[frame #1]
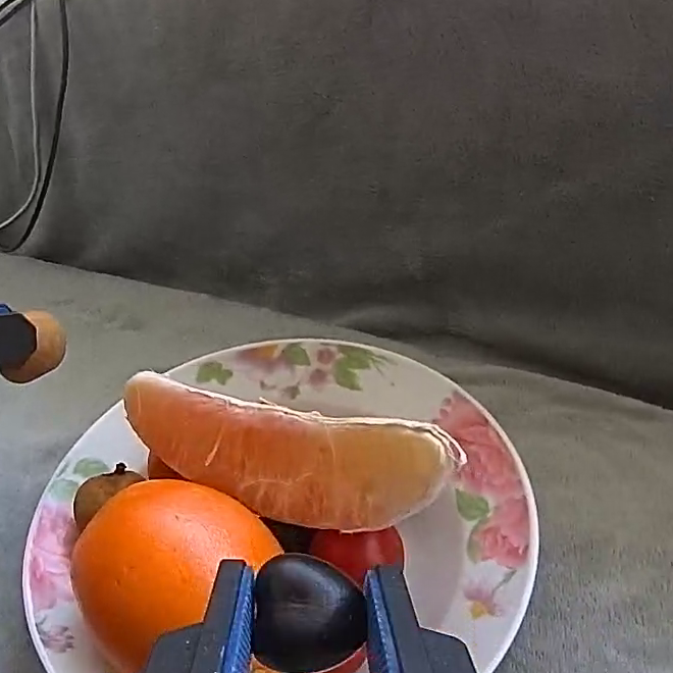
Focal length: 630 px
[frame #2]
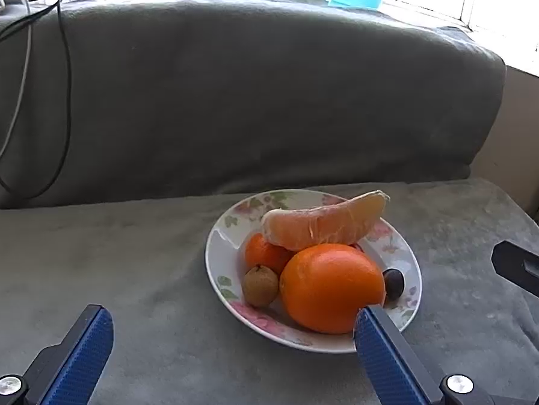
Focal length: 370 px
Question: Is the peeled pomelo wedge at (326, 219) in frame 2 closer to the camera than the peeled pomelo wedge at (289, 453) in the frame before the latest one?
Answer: nope

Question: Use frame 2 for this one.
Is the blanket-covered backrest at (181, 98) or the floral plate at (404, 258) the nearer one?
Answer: the floral plate

